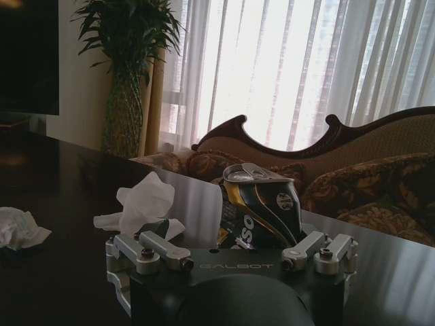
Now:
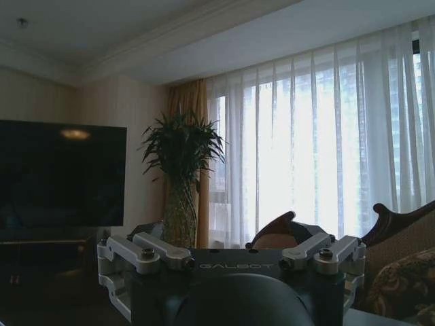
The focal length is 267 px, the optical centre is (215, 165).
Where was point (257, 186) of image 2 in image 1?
[215, 88]
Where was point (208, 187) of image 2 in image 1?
[161, 83]
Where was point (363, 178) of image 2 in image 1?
[324, 92]
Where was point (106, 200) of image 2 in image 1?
[35, 83]
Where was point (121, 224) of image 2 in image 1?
[56, 114]
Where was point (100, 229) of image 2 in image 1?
[34, 117]
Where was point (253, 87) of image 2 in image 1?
out of view
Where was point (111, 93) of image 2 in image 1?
out of view
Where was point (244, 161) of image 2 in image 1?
[204, 58]
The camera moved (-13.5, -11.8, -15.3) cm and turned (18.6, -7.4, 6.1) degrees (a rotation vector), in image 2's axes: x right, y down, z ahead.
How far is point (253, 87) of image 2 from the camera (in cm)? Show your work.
Same point in image 1: out of view, so can't triangulate
Depth by eye ≈ 278.0 cm
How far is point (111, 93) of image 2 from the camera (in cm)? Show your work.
Same point in image 1: out of view, so can't triangulate
Depth by eye ≈ 273.9 cm
